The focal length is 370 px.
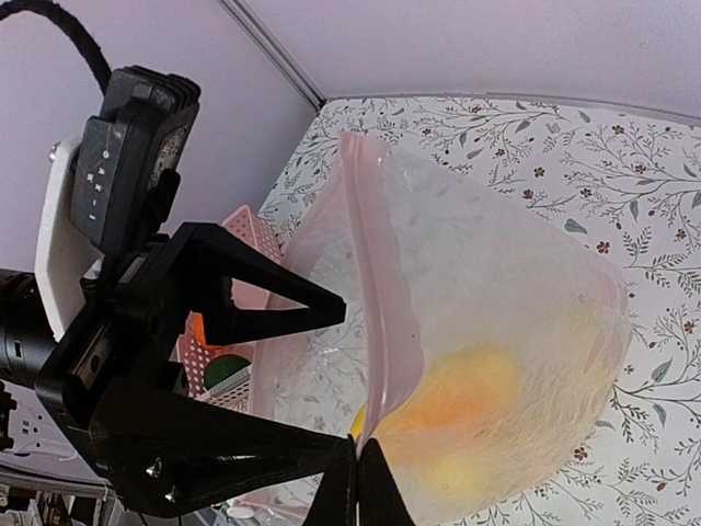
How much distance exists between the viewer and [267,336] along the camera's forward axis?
188mm

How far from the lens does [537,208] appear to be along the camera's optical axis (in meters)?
0.44

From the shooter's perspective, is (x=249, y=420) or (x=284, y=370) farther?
(x=284, y=370)

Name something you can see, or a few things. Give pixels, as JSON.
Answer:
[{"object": "pinkish zipper strip", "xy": [378, 274]}]

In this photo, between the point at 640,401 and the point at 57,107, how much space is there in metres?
0.87

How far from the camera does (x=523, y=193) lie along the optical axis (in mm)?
462

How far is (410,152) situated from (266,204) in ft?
1.01

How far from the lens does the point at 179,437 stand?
0.290ft

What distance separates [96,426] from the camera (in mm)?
80

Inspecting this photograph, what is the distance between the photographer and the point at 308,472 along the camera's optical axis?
0.11 meters

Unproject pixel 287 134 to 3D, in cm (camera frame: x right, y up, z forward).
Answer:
(-14.8, 29.1, 81.6)

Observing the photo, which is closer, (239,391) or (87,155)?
(87,155)

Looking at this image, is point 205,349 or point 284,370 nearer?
point 284,370

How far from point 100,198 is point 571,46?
574 millimetres

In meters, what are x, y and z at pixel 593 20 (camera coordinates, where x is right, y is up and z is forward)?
(0.318, 0.318, 0.349)

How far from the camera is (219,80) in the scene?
0.65m

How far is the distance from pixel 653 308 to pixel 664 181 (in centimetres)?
17.5

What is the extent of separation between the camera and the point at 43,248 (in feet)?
0.30
